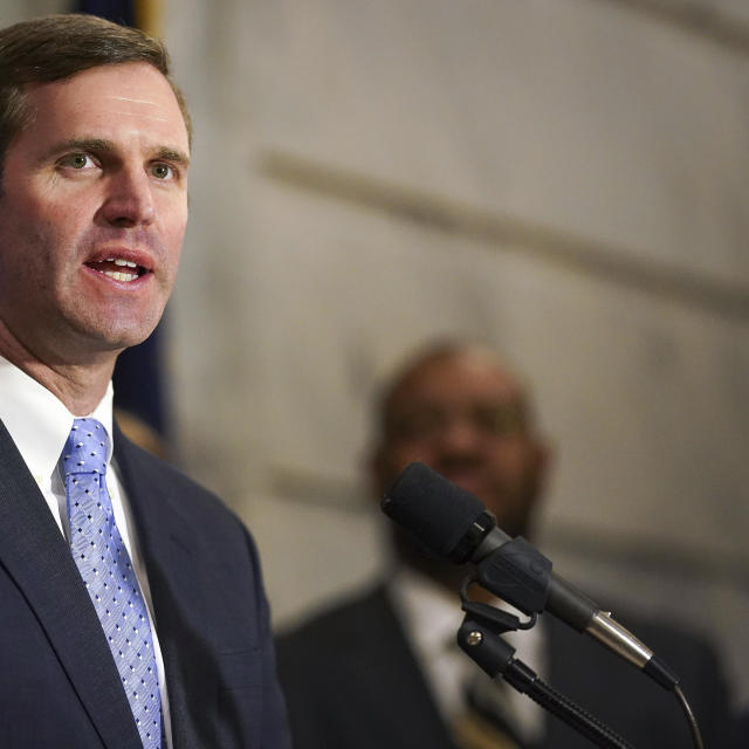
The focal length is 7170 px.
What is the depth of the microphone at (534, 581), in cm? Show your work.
Edges: (390, 488), (676, 678)
Actual size parallel to the image plane ≈ 23.7 cm
Size in the image = √((676 − 390)² + (678 − 488)²) = 343 px
Distance = focal length × actual size ÷ size in the image = 7170 × 23.7 ÷ 343 = 495.4 cm
